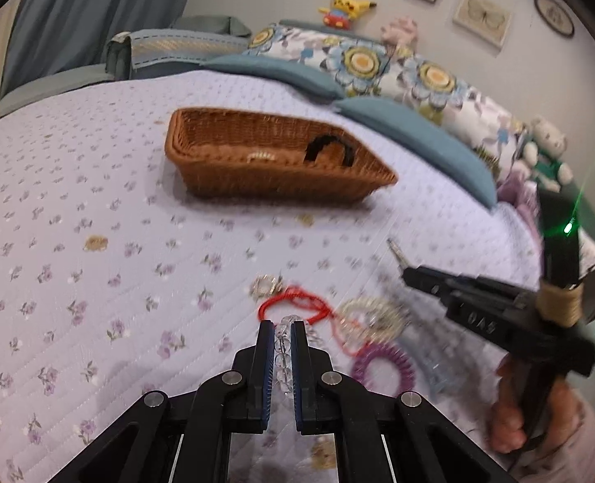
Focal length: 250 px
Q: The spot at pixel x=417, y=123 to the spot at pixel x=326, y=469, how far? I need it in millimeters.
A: 915mm
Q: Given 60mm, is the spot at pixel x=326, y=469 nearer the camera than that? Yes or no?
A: no
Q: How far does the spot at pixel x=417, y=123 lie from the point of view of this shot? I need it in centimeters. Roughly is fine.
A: 73cm
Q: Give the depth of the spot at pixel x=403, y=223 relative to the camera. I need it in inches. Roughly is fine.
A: 14in
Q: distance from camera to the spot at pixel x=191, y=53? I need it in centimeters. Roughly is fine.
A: 86cm
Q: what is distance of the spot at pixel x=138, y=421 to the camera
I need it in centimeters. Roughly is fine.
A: 5cm
